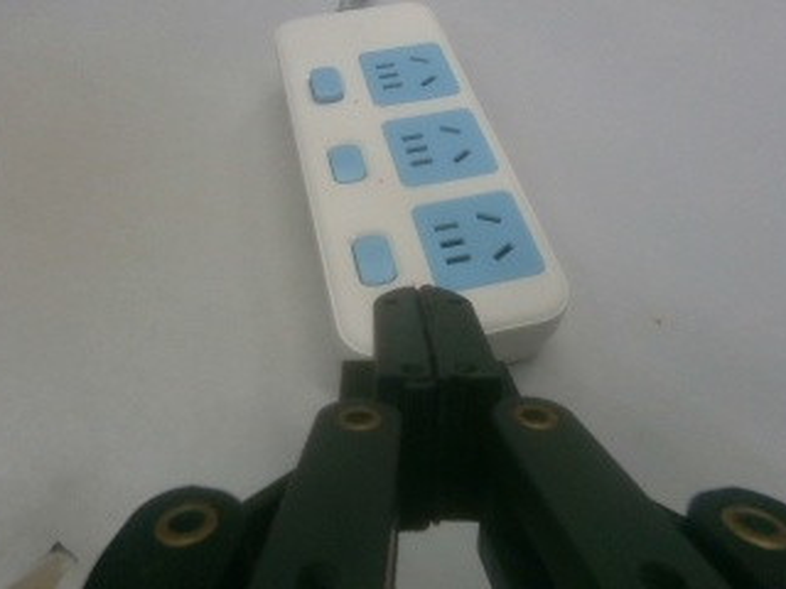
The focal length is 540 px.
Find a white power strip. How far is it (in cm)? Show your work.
Position in the image: (423, 214)
Edges: (313, 209), (510, 168)
Size in the image = sqrt((510 - 313)**2 + (209 - 168)**2) = 201 px
Physical size ~ 6.9 cm
Depth = focal length * physical size / size in the image = 540 * 6.9 / 201 = 18.5 cm
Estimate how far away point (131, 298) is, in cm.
19.3
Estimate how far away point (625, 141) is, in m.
0.230
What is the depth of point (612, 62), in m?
0.256
